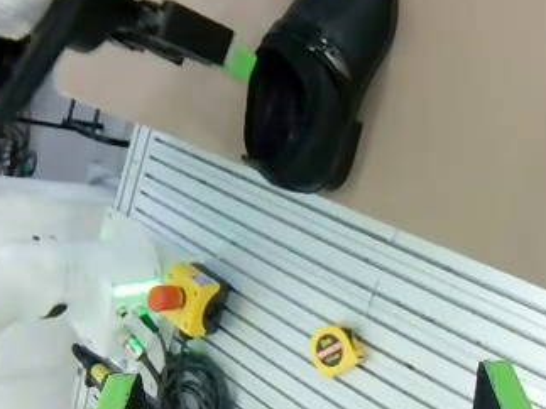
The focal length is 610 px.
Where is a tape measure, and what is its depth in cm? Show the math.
Position in the image: (337, 349)
Edge pixels: (324, 328), (345, 370)
Span in pixels = √((345 - 324)² + (370 - 328)²) = 47 px
Physical span ≈ 5.6 cm
Distance from the camera = focal length × physical span / span in pixels = 610 × 5.6 / 47 = 72.7 cm
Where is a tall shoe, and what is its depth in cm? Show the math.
Position in the image: (322, 56)
Edge pixels: (269, 31), (378, 67)
Span in pixels = √((378 - 269)² + (67 - 31)²) = 115 px
Physical span ≈ 10.2 cm
Distance from the camera = focal length × physical span / span in pixels = 610 × 10.2 / 115 = 54.1 cm
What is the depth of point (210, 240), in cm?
88.2
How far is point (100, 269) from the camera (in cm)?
84.6
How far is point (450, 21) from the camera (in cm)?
50.9
